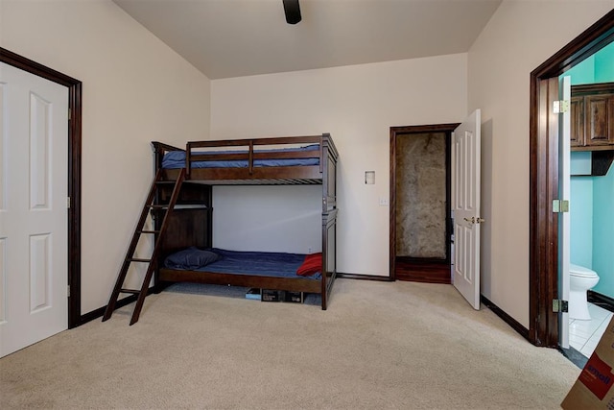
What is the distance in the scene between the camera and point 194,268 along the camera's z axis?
2.91 m

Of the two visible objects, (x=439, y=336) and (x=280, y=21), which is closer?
(x=439, y=336)

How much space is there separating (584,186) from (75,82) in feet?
16.8

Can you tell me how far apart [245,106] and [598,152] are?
4359 millimetres

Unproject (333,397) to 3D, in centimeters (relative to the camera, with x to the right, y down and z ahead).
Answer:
(14, 104, 140)

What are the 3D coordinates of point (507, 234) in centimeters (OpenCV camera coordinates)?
(179, 27, 231)

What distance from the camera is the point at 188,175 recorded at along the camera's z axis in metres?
2.81

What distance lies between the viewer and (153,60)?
117 inches

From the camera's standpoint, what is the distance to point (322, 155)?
2.52 meters

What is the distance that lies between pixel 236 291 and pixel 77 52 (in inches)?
107

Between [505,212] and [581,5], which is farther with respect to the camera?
[505,212]

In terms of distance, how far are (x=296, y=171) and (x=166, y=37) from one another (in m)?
2.28

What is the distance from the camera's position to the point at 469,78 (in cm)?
324

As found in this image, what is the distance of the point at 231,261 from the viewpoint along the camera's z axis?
328 cm

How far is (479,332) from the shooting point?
2.10 metres

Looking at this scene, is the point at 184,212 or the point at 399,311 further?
the point at 184,212

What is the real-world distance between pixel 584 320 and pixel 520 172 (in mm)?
1541

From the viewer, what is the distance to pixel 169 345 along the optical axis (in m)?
1.91

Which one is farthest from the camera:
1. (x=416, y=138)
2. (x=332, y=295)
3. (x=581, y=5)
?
(x=416, y=138)

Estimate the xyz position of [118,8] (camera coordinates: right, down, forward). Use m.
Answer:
(-1.84, -1.92, 2.52)

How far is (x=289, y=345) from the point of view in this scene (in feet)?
6.28

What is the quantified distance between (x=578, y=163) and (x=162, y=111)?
477 cm

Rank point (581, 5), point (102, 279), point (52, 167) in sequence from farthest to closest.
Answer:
1. point (102, 279)
2. point (52, 167)
3. point (581, 5)
